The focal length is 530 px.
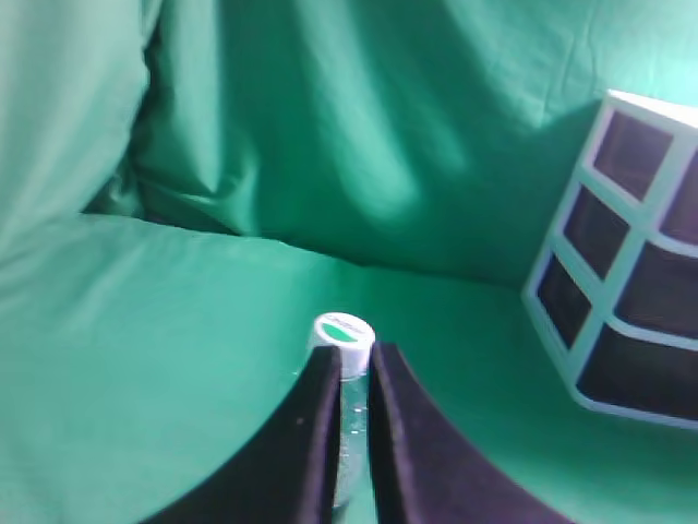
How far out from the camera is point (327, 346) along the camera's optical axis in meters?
0.12

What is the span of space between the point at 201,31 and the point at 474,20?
0.31 meters

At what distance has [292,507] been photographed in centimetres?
6.3

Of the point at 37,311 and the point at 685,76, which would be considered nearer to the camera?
the point at 37,311

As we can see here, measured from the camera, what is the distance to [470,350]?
0.60m

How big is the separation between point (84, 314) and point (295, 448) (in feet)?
1.68

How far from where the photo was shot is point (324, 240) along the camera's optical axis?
0.73 meters

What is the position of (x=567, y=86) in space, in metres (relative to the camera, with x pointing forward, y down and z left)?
(0.624, -0.182, -0.252)

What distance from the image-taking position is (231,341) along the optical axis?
0.53 meters

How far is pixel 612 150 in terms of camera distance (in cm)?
59.4

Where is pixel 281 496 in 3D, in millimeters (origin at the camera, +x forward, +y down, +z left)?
(66, 31, 8)

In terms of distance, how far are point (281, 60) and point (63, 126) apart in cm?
25.1

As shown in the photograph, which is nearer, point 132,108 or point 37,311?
point 37,311

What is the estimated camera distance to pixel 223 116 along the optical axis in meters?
0.68

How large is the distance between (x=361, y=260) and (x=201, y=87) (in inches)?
11.93

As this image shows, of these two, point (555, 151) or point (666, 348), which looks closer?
point (666, 348)

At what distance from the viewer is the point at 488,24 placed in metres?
0.60

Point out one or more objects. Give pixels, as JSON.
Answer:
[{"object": "water bottle", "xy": [344, 330]}]
